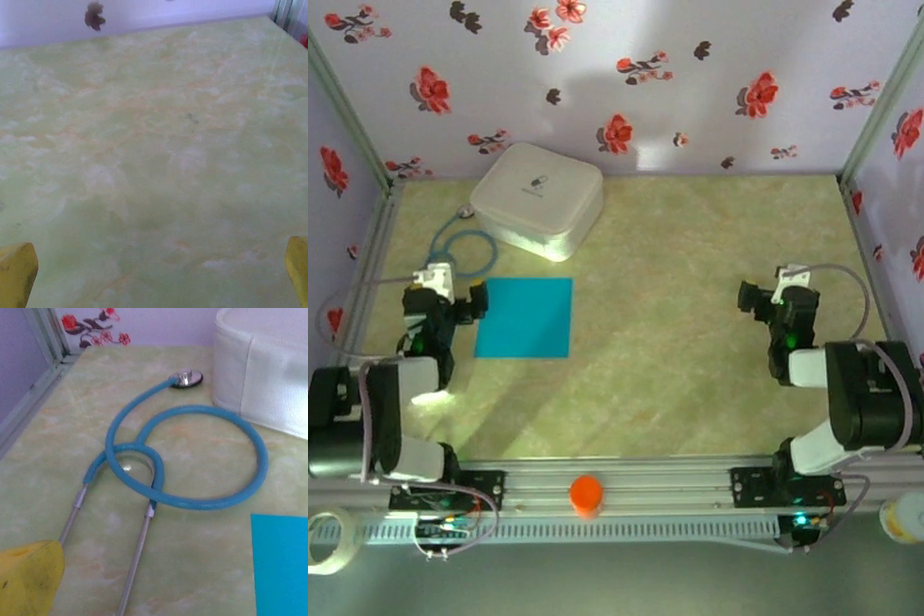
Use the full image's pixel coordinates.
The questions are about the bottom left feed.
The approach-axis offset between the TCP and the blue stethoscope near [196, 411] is 21.5 centimeters.
